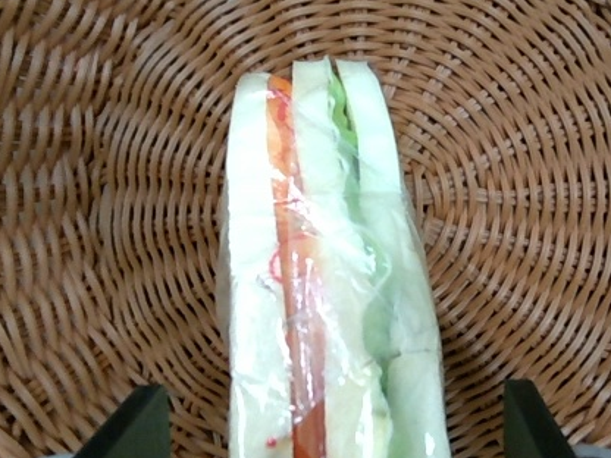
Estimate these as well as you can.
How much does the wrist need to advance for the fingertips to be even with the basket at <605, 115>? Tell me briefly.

Roughly 6 centimetres ahead of the tips.

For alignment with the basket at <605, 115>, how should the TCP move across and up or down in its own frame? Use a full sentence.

It's 10 centimetres to the right and 7 centimetres up in the gripper's frame.

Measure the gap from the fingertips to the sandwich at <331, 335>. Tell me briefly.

It's 4 centimetres.

